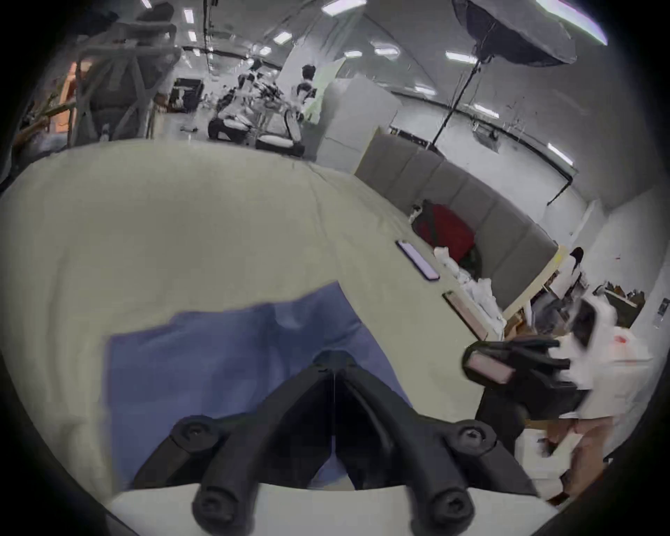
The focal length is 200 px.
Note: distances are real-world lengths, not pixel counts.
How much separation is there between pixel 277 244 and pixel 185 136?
3581 millimetres

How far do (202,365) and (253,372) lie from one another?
46mm

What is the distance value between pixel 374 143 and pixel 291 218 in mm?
932

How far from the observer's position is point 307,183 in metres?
0.64

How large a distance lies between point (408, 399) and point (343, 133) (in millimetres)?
3307

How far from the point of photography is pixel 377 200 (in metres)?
0.87

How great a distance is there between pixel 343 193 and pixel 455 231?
45.1 cm

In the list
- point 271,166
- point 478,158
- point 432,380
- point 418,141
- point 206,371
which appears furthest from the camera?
point 478,158

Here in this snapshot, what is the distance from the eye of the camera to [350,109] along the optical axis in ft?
7.72

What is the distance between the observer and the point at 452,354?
0.30 metres

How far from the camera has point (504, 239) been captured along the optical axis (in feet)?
1.93

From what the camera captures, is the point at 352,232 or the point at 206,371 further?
the point at 352,232

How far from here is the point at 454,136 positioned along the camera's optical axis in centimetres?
496.9

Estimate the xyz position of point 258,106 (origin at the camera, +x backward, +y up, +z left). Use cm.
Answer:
(-252.9, 282.8, 134.7)

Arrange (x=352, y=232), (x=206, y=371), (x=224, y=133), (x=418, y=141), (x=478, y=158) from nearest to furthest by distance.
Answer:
(x=206, y=371) < (x=352, y=232) < (x=224, y=133) < (x=418, y=141) < (x=478, y=158)

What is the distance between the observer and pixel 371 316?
285mm

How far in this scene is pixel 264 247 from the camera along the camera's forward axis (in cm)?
29.6

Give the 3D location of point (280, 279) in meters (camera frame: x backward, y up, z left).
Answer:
(-0.261, -0.015, 0.074)

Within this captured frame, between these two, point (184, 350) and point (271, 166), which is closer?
point (184, 350)

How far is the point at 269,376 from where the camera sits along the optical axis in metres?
0.15

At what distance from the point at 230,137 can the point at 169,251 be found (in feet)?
11.30

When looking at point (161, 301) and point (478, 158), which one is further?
point (478, 158)

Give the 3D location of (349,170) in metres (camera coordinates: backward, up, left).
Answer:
(-3.144, 1.678, -0.241)
